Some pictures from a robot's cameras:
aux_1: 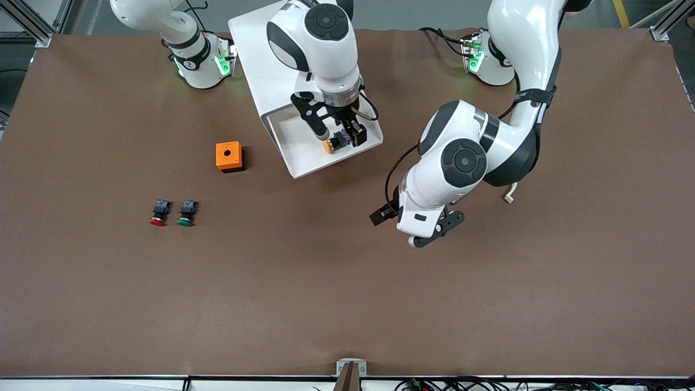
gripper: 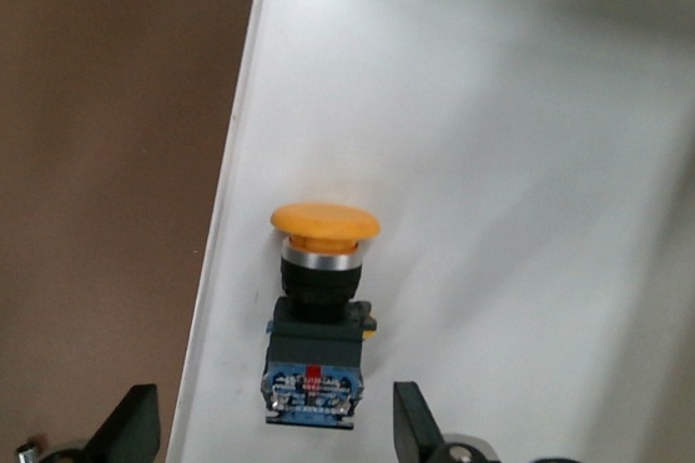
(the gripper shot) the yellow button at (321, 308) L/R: right
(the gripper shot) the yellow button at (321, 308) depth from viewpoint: 198mm
